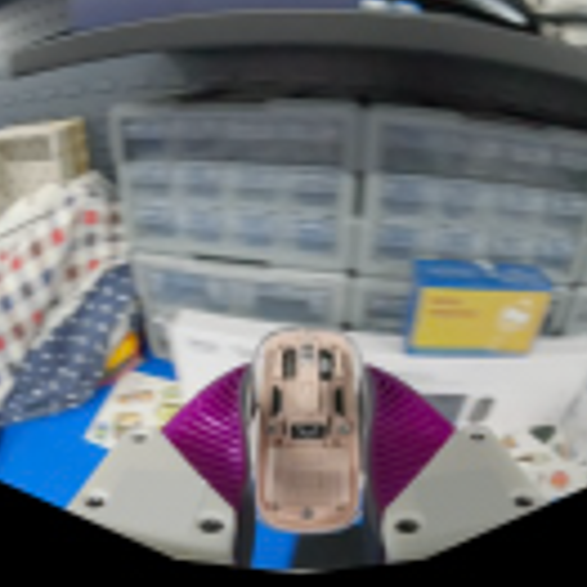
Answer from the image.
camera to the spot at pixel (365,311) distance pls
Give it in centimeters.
47.0 cm
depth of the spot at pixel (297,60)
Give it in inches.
18.1 in
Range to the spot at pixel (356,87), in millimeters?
464 mm
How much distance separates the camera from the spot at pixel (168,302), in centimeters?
52.5 cm
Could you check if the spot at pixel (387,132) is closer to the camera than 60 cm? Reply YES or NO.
YES
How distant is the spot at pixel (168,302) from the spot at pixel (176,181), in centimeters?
17.6 cm
